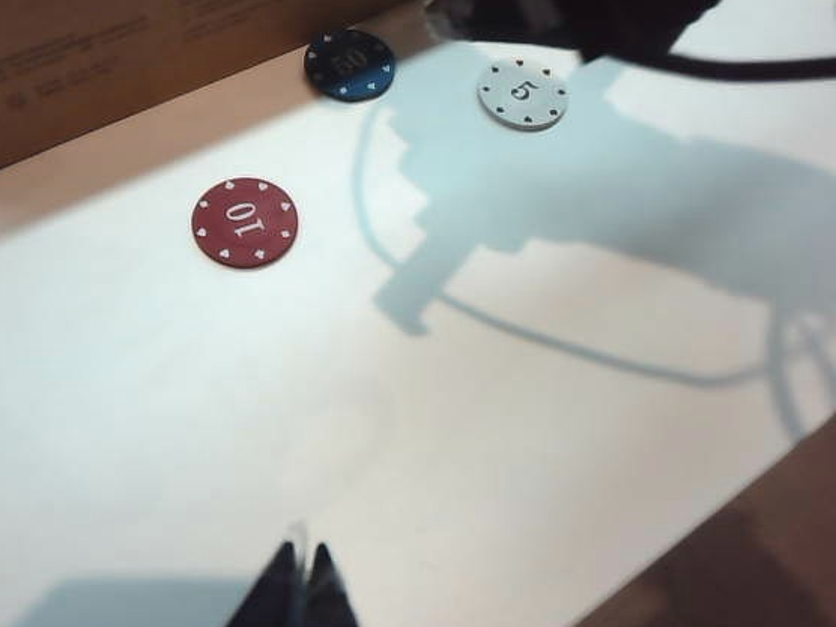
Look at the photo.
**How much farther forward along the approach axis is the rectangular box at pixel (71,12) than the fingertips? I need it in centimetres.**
17.5

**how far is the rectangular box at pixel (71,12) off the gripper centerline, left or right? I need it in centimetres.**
left: 8.9

